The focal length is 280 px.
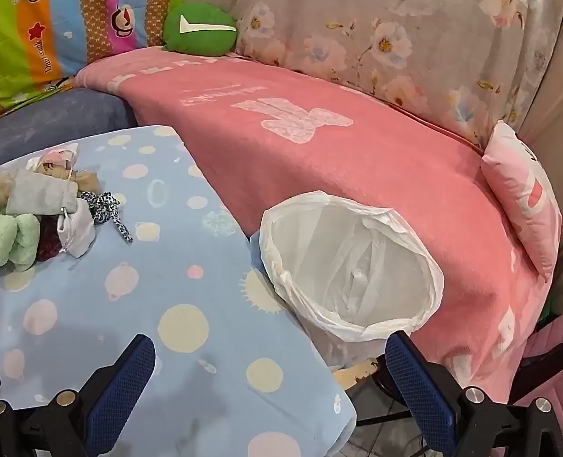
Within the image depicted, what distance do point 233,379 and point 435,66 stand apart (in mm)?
1051

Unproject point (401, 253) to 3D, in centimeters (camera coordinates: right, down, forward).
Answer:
(19.0, 3.7, 42.1)

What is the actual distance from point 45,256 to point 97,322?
0.128 m

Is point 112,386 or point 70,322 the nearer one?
point 112,386

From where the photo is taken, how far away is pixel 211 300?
290 mm

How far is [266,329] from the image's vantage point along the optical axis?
27.9 cm

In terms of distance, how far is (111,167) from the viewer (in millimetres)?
430

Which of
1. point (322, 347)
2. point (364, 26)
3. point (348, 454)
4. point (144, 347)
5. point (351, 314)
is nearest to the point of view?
point (144, 347)

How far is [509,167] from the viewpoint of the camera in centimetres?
50.9

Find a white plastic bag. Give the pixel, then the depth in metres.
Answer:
[355,265], 0.493 metres

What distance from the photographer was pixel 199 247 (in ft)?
1.118

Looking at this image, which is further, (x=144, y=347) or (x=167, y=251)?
(x=167, y=251)

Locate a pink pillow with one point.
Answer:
(526, 207)

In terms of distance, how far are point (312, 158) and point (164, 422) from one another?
1.469 ft

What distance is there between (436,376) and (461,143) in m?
1.035

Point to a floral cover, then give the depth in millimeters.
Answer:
(385, 32), 787 millimeters

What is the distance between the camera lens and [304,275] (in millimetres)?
536

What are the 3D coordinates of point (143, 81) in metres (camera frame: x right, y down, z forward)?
(-0.406, -0.455, 0.706)

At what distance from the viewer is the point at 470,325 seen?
0.375 meters

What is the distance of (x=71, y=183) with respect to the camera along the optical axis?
29.4cm
